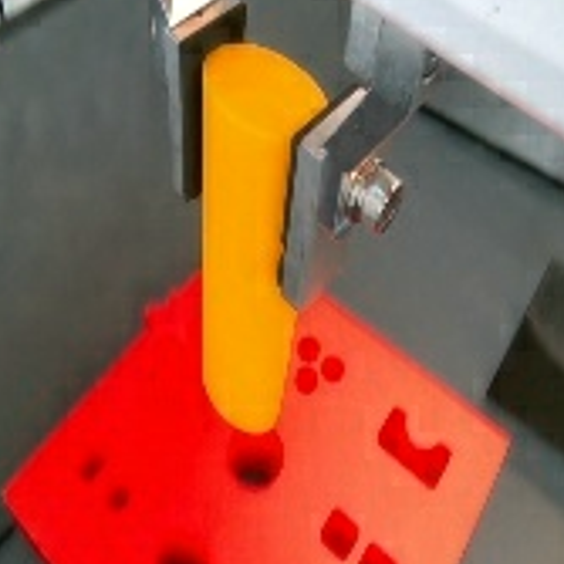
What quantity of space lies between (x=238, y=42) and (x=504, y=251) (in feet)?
1.415

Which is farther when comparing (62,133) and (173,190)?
(173,190)

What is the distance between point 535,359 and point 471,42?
356mm

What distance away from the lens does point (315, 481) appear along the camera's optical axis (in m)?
0.325

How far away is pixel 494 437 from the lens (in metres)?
0.355

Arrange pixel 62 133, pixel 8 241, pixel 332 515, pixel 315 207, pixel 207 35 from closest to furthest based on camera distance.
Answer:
pixel 315 207 → pixel 207 35 → pixel 332 515 → pixel 8 241 → pixel 62 133

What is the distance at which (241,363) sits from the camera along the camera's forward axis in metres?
0.173

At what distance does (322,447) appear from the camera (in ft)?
1.109

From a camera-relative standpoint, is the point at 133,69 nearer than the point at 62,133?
No

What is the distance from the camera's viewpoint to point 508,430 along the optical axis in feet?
1.371

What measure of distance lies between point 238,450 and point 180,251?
14.2 cm

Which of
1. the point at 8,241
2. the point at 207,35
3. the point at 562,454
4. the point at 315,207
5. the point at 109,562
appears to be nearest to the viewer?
the point at 315,207

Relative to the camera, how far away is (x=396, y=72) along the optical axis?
109mm

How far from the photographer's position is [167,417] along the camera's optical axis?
34.0 cm

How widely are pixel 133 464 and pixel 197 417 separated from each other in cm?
4.7

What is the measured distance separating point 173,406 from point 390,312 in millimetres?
210

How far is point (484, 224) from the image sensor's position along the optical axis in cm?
53.6

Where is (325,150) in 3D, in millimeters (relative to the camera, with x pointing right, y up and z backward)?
(9, 20, -114)

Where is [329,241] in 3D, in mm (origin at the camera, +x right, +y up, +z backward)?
(11, 7, -127)

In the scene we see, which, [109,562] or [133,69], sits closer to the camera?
[109,562]

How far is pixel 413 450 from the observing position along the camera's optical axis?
0.348 metres

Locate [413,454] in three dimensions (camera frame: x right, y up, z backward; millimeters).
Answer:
(84, -84, -349)

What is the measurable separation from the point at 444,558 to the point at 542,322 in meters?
0.220
